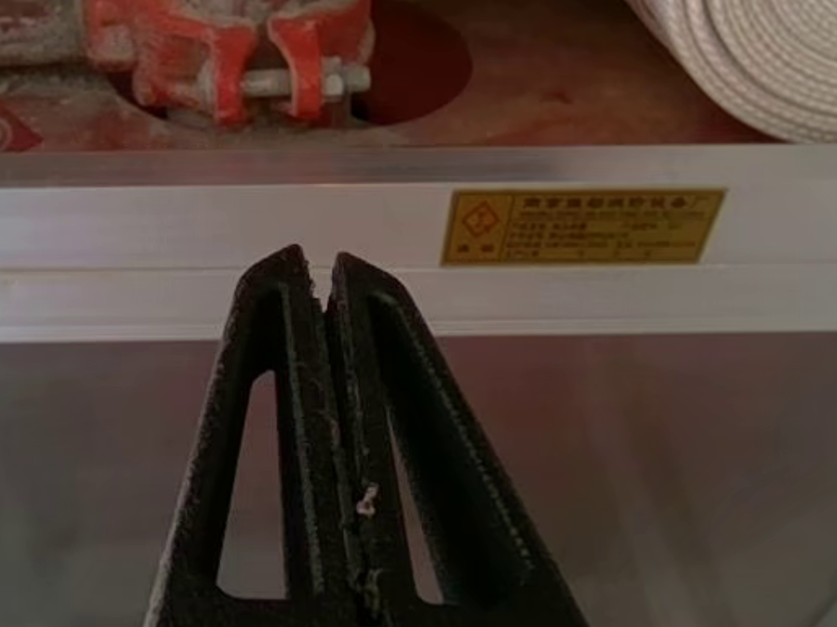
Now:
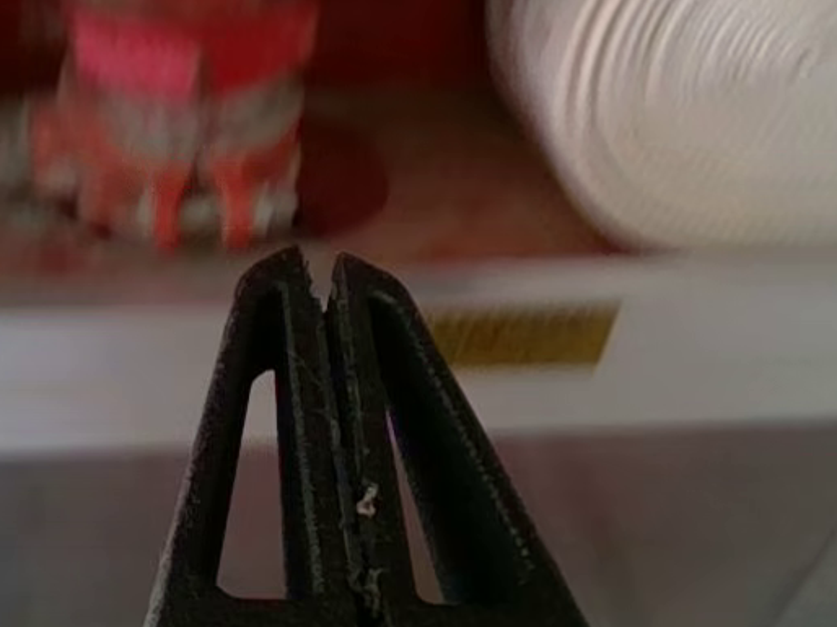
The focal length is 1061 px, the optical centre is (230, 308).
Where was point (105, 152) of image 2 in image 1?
[163, 17]
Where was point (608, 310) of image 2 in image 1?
[709, 203]
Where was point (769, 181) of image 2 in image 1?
out of view
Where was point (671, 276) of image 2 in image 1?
[782, 167]
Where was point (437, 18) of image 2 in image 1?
out of view
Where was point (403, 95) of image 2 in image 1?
out of view
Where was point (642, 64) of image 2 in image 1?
out of view
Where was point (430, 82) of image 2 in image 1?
out of view
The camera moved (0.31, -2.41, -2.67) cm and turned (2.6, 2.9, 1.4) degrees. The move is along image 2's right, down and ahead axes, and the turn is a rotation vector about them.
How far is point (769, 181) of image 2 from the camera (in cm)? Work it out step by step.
Match in image 1: out of view, so can't triangulate
Estimated depth: about 39.3 cm
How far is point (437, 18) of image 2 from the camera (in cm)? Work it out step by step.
Match in image 1: out of view, so can't triangulate
Estimated depth: about 47.9 cm
